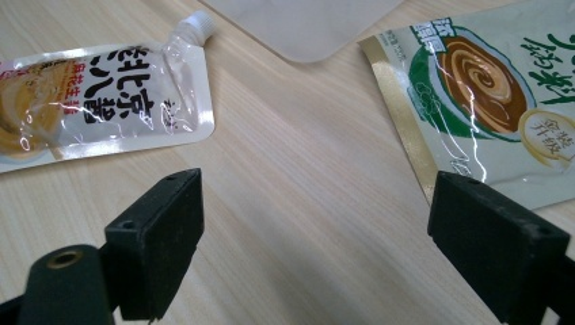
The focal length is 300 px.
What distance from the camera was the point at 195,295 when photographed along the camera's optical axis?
12.4 centimetres

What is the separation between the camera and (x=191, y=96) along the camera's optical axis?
17.6 cm

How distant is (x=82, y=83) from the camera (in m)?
0.17

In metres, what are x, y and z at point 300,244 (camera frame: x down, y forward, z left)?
(0.036, 0.130, -0.006)

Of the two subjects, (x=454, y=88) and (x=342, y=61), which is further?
(x=342, y=61)

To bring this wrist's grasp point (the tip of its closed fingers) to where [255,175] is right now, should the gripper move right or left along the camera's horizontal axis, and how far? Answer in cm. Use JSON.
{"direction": "left", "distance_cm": 2.5}

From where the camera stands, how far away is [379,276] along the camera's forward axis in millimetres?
121

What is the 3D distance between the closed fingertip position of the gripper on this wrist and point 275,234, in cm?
3.7

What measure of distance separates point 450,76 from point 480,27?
39 millimetres

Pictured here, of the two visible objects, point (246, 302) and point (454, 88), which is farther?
point (454, 88)

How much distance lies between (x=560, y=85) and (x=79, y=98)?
0.26m

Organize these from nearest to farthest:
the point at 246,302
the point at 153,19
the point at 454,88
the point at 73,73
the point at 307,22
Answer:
the point at 246,302 → the point at 454,88 → the point at 73,73 → the point at 307,22 → the point at 153,19

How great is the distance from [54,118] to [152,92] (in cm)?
5.3

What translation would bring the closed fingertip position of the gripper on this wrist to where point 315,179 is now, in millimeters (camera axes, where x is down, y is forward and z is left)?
(2, 33, -5)

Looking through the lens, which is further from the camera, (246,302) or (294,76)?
(294,76)

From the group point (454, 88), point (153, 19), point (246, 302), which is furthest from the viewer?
point (153, 19)

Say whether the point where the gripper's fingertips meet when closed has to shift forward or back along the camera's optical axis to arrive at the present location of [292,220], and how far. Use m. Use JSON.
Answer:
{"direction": "forward", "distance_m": 0.024}

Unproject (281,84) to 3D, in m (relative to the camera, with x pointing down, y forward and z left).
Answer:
(-0.047, 0.179, 0.004)

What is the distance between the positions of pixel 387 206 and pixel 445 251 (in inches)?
1.92

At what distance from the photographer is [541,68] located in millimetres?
156

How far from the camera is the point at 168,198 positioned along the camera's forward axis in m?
0.07

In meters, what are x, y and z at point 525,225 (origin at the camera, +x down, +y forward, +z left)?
(0.013, 0.062, -0.050)

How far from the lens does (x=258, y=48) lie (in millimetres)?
197

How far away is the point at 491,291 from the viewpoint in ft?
0.23

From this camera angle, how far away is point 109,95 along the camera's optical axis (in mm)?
166

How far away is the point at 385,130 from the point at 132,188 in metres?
0.14
